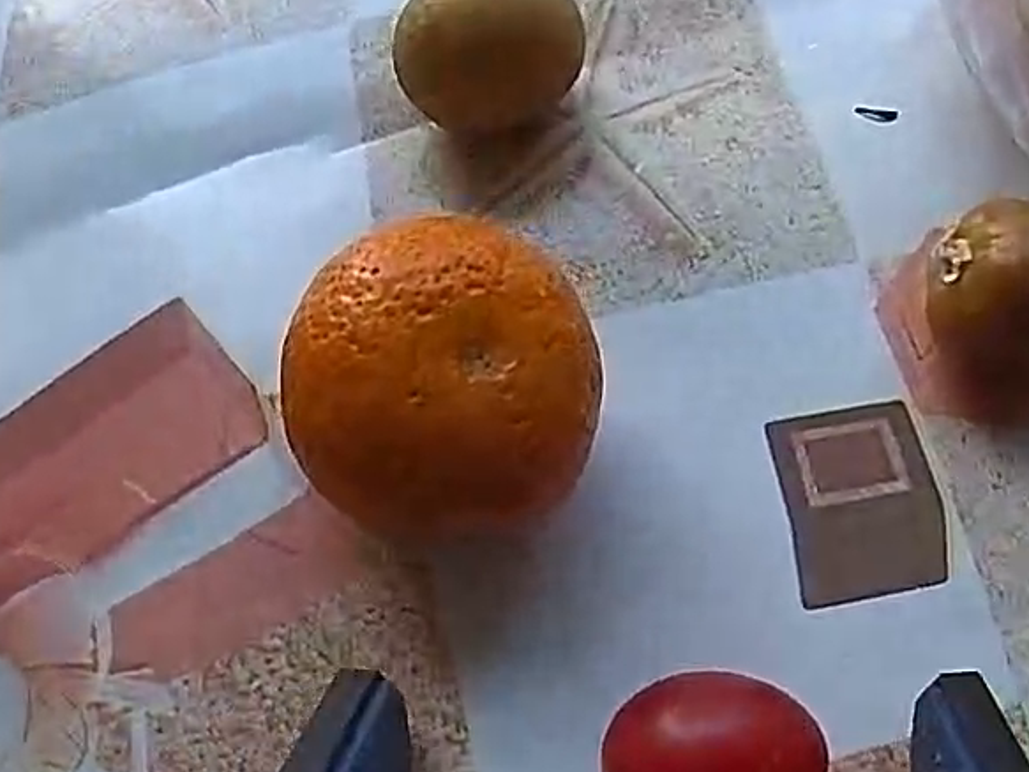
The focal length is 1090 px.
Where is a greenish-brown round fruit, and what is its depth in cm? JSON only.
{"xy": [489, 45], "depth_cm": 14.1}
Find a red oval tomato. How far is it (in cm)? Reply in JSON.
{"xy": [713, 771], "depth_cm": 10.5}
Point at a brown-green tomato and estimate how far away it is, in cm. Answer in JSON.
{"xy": [1010, 294], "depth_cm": 12.9}
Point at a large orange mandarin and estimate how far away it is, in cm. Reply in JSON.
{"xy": [442, 375], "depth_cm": 10.9}
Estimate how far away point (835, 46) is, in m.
0.165
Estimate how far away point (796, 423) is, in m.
0.140
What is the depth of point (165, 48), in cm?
16.5
